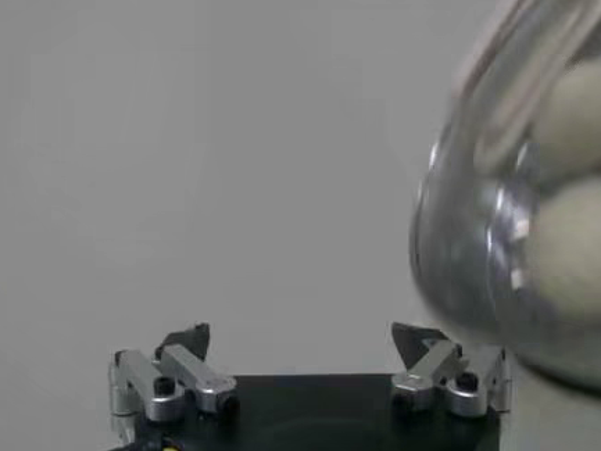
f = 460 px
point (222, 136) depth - 53.5cm.
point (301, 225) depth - 52.8cm.
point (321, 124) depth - 51.8cm.
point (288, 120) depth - 52.2cm.
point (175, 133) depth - 54.5cm.
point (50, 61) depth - 54.7cm.
